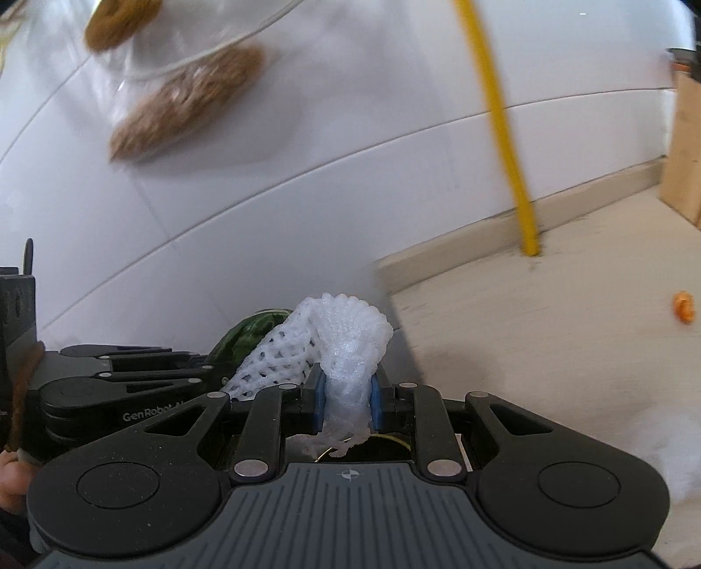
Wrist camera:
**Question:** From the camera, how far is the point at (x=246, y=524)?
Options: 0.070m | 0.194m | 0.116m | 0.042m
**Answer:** 0.042m

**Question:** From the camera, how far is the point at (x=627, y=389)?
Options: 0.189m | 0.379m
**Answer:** 0.189m

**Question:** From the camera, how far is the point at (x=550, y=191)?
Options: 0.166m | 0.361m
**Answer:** 0.361m

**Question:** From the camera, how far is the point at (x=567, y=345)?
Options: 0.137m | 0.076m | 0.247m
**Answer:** 0.247m

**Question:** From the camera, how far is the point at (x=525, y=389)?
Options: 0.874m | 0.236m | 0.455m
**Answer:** 0.236m

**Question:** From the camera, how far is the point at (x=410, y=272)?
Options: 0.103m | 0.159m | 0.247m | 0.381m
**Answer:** 0.381m

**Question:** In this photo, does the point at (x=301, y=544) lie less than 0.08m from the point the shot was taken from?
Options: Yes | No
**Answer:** Yes

